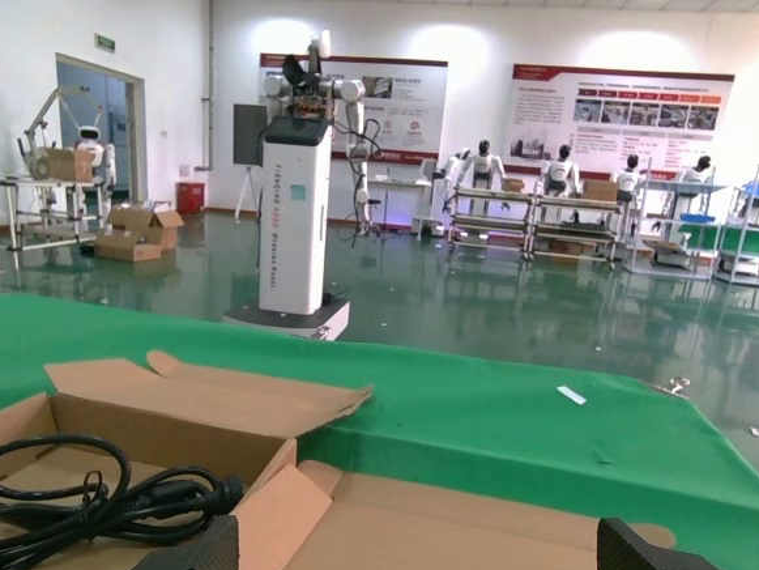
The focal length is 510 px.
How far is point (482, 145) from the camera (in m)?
6.323
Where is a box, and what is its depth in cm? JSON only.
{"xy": [595, 190], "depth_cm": 589.7}
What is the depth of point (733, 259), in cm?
533.3
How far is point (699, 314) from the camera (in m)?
4.249
